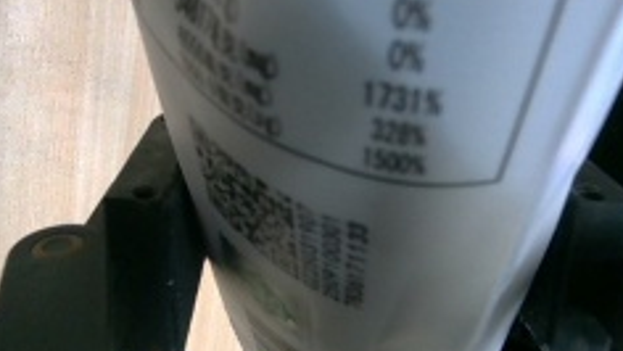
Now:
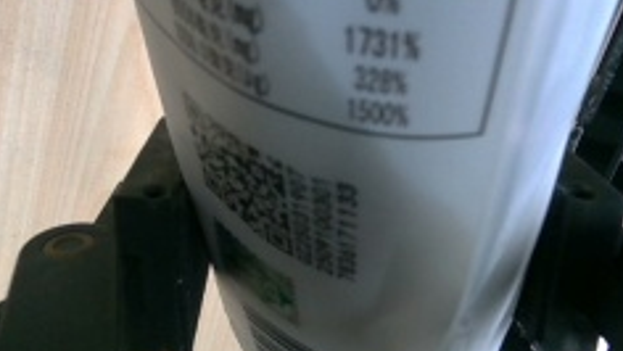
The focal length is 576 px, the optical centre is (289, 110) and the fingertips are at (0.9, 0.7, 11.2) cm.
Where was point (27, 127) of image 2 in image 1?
[102, 156]
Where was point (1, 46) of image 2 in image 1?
[72, 77]
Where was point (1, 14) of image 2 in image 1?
[71, 45]
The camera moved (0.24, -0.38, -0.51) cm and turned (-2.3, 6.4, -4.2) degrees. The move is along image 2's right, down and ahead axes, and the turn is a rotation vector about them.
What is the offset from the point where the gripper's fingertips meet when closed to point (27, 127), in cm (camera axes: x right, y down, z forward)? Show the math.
In image 1: (102, 156)
Lens distortion: small
Without the rotation = (102, 156) rotated by (2.3, -6.4, 4.2) degrees = (26, 117)
Disparity in y = 117 − 127 = -10 px
Pixels from centre = 117 − 110 = 7 px
Depth = (focal length × move down − pixels from centre × move ahead) ÷ disparity = (576 × (-0.38) − 7 × (-0.51)) ÷ (-10) = (-218.88 − (-3.57)) ÷ (-10) = -215.31 ÷ (-10) = 21.5 cm
Right of the camera = (x − centre x) × depth ÷ focal length = (27 − 289) × 21.5 ÷ 576 = -9.8 cm
Down from the camera = (y − centre y) × depth ÷ focal length = (127 − 110) × 21.5 ÷ 576 = 0.6 cm
From the fingertips = (right, down, depth) − fingertips = (-9.8, 0.6, 21.5) − (0.9, 0.7, 11.2) = (-10.7, -0.1, 10.3) cm
Is that point where the fingertips would close? no
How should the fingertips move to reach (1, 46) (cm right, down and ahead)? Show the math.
In image 1: (72, 77)
Lens distortion: small, but the shift is too small to rely on once the turn is undone
Depth ≈ 19.0 cm
Right of the camera = (x − centre x) × depth ÷ focal length = (1 − 289) × 19.0 ÷ 576 = -9.5 cm
Down from the camera = (y − centre y) × depth ÷ focal length = (46 − 110) × 19.0 ÷ 576 = -2.1 cm
From the fingertips = (right, down, depth) − fingertips = (-9.5, -2.1, 19.0) − (0.9, 0.7, 11.2) = (-10.4, -2.8, 7.8) cm
Is that point where the fingertips would close? no
